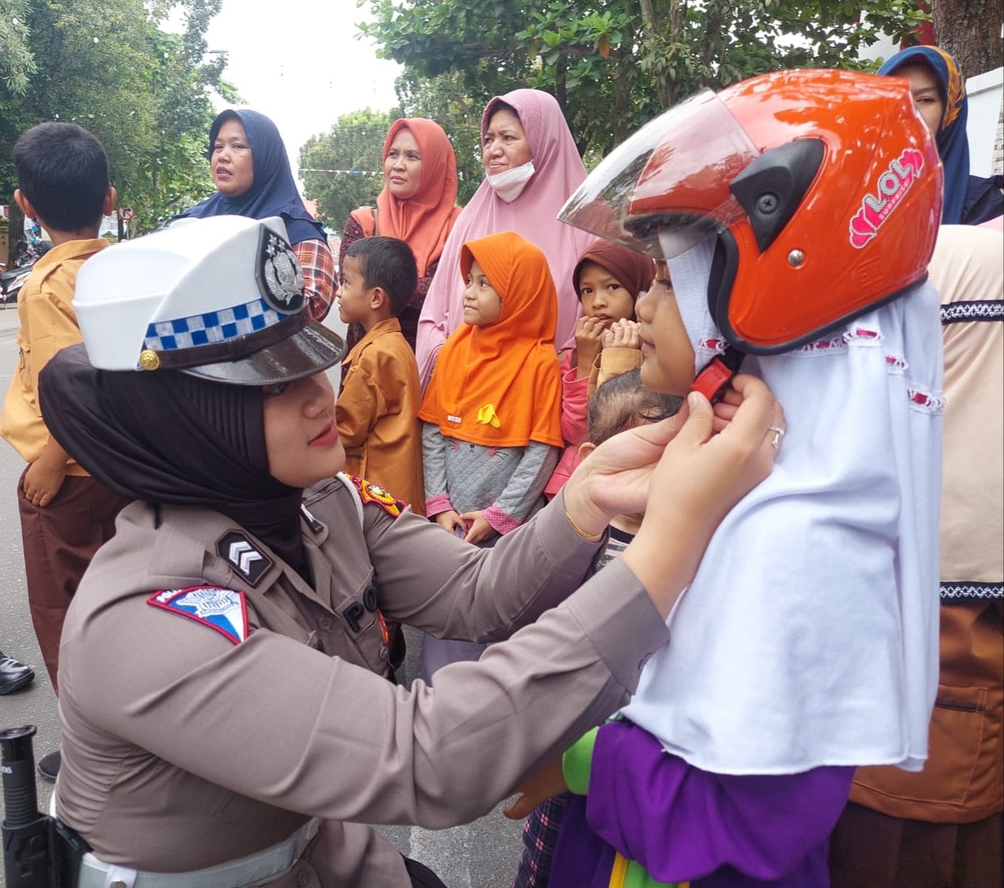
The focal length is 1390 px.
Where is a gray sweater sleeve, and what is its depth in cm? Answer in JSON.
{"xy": [433, 460], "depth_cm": 254.4}
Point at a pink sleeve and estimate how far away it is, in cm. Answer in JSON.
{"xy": [573, 403], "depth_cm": 249.7}
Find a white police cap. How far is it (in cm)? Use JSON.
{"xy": [204, 304], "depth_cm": 126.1}
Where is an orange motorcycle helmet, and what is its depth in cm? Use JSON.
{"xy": [779, 200], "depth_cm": 112.3}
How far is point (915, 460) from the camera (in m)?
1.15
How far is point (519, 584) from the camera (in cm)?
147.6
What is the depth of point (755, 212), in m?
1.13
